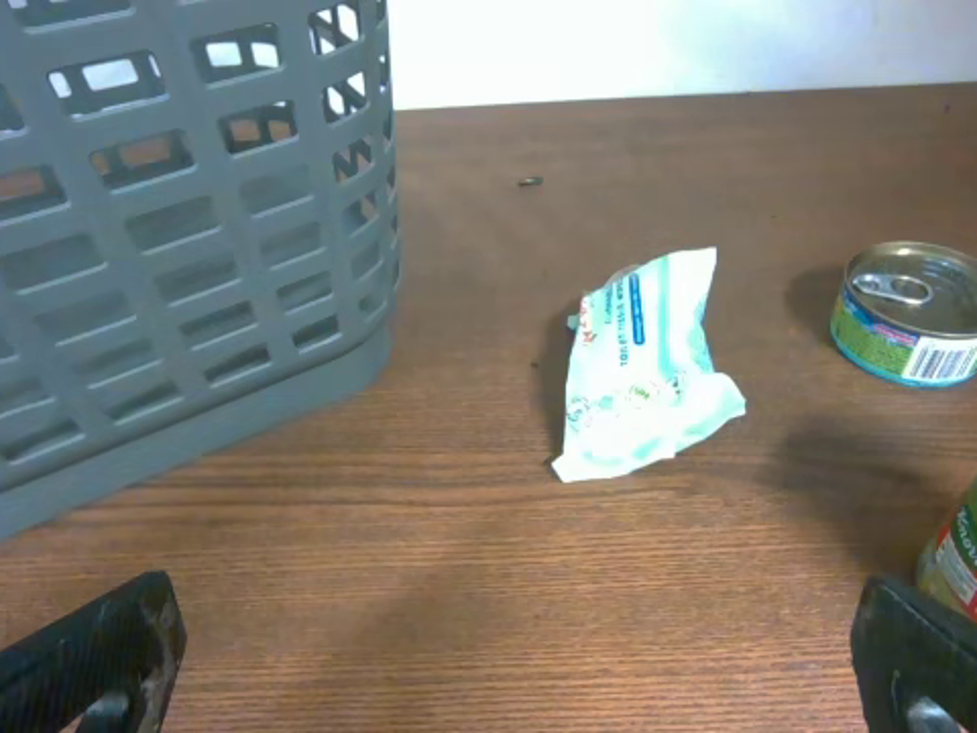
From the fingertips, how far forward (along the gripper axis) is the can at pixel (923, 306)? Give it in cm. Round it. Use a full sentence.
The along-axis distance from the fingertips to the can at pixel (923, 306) works out to 22 centimetres.
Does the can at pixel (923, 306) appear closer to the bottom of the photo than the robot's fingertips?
No.
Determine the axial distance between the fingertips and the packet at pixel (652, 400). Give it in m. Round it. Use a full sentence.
Counting only the direction the gripper points, the packet at pixel (652, 400) is ahead of the jaw tips by 0.16 metres.
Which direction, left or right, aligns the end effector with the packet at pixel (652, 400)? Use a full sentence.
To bring the tool in line with the packet at pixel (652, 400), nudge it right.
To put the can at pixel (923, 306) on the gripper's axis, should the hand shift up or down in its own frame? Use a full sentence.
In gripper coordinates, the vertical direction toward the can at pixel (923, 306) is down.
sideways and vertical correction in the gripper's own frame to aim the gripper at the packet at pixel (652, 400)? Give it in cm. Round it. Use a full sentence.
To center the packet at pixel (652, 400) on the tool axis, the gripper moves 5 centimetres right and 5 centimetres down.
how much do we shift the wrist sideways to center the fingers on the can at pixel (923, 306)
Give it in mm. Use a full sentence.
To be in line with the can at pixel (923, 306), the fingertips should slide 189 millimetres right.
